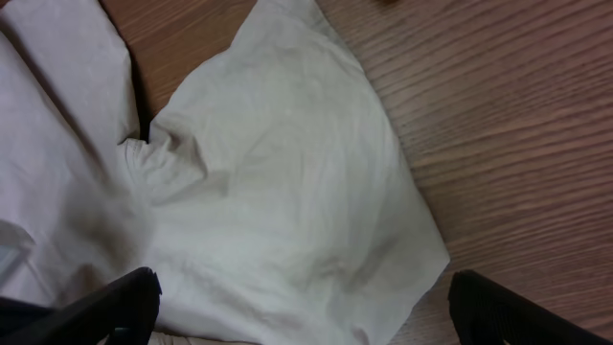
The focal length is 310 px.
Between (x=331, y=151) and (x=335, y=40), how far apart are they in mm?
105

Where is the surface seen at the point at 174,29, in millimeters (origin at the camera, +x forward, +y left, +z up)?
(333, 139, 153)

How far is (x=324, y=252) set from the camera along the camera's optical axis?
0.295m

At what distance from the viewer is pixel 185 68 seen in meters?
0.330

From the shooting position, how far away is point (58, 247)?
1.213ft

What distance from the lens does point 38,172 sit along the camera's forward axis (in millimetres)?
377

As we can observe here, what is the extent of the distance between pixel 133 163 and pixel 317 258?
228 millimetres

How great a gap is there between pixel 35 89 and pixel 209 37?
24.0 cm

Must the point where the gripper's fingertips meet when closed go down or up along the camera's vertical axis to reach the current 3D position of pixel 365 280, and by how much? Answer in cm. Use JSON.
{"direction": "down", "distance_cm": 6.6}

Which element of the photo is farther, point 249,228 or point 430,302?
point 249,228

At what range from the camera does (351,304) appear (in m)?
0.288

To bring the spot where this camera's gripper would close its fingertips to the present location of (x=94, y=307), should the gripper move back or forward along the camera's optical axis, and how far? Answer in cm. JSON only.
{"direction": "back", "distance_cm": 2.7}

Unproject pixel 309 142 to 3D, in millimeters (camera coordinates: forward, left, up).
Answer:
(298, -6, 28)

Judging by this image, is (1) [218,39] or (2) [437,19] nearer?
(2) [437,19]

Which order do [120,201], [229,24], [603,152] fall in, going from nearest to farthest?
[603,152]
[229,24]
[120,201]

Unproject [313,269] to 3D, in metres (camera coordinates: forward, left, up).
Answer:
(0.297, -0.009, -0.094)

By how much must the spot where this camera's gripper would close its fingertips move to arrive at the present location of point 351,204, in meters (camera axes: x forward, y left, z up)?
(0.194, -0.044, 0.004)

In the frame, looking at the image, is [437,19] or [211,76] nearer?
[437,19]

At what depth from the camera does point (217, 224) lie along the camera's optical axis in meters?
0.321

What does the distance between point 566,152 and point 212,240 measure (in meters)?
0.328

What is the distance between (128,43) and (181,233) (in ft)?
0.725

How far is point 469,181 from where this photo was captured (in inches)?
10.46

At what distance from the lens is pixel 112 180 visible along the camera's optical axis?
352 mm

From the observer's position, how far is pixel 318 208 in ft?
0.972

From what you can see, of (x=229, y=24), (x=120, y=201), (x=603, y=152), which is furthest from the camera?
(x=120, y=201)

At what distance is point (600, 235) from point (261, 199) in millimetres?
285

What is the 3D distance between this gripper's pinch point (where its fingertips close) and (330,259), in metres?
0.206
